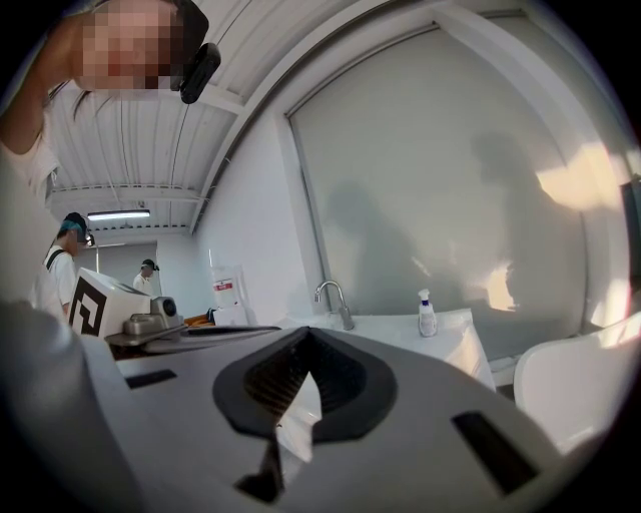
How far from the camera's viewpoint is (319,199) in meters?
0.994

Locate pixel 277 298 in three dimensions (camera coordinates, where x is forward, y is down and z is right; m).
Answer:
(1.125, 0.333, -0.310)

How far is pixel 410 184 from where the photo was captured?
2.113 ft

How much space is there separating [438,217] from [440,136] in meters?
0.425

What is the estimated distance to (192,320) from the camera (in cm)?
251.8

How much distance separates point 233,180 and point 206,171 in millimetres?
977

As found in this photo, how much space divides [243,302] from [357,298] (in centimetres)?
127.2

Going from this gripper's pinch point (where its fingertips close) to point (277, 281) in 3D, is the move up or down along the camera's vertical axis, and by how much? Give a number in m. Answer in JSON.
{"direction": "down", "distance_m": 0.143}

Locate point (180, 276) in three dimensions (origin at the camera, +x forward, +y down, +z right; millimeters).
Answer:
(3148, 553, -3607)

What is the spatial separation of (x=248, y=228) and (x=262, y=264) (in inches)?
15.71

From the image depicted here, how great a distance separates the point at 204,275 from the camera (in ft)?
10.053

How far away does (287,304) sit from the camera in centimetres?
105.1

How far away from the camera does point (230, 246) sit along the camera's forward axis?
1.704 metres

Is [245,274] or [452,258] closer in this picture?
[452,258]

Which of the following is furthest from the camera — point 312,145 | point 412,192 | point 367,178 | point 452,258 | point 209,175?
point 209,175

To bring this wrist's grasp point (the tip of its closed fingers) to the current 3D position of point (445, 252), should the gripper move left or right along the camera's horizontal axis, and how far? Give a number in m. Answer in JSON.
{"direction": "right", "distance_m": 0.589}

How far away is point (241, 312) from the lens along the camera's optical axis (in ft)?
4.827

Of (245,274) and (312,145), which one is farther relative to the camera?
(245,274)

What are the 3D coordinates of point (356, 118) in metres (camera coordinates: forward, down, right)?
(0.767, -0.884, 0.246)

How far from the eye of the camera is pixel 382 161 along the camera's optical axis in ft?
2.344

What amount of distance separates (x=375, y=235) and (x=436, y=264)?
0.336 m

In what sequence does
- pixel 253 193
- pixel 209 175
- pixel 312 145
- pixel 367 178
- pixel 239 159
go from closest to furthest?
pixel 367 178, pixel 312 145, pixel 253 193, pixel 239 159, pixel 209 175

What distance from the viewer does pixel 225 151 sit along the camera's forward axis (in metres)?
1.484

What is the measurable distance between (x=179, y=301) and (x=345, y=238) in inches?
174.70

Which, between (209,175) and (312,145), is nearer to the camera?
(312,145)

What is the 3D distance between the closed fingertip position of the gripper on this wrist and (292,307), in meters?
0.978

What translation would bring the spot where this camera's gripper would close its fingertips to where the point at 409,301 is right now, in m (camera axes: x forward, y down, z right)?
(0.575, 0.180, 0.468)
